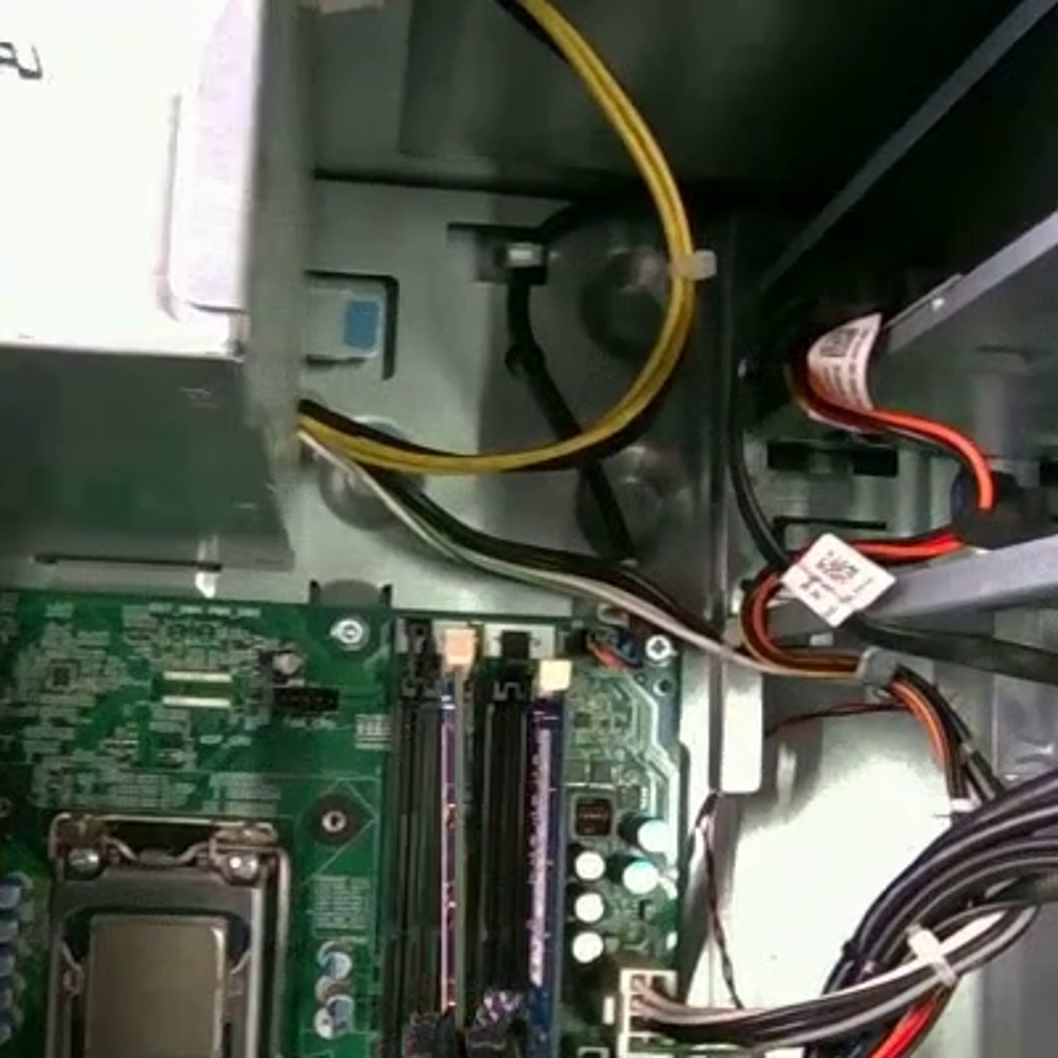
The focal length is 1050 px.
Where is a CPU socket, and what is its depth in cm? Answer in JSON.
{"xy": [167, 905], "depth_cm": 23.1}
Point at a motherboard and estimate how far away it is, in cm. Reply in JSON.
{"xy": [25, 887], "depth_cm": 23.2}
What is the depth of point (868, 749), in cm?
26.3
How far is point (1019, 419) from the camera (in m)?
0.229
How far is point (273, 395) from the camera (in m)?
0.151
